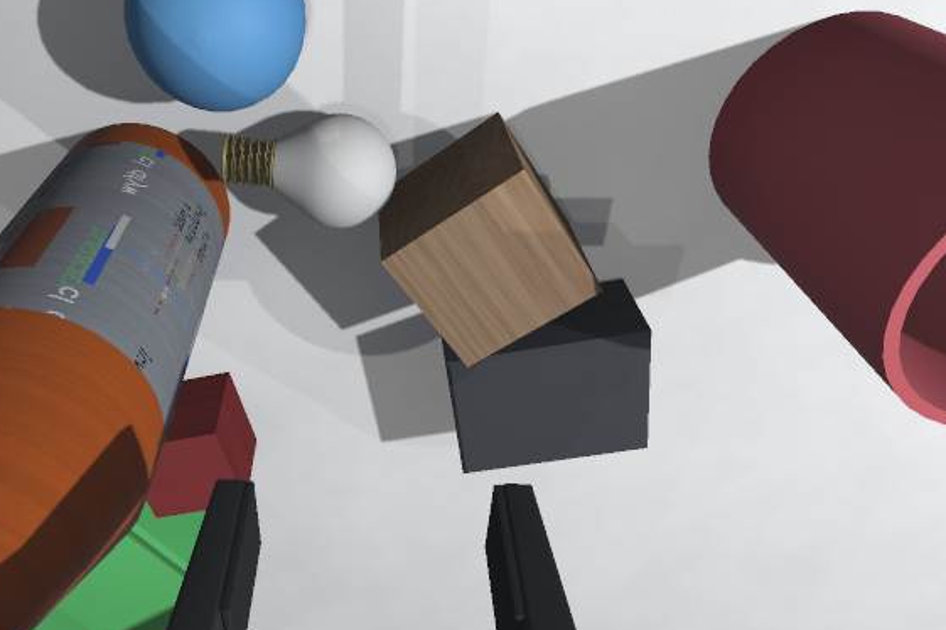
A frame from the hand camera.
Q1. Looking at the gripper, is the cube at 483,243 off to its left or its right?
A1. right

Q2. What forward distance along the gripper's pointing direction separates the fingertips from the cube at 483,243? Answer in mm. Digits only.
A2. 93

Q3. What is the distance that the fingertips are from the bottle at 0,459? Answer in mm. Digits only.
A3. 59

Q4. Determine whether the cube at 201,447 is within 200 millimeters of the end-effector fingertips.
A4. yes

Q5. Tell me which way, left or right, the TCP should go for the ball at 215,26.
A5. left

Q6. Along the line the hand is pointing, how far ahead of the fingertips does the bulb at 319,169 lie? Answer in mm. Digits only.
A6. 106

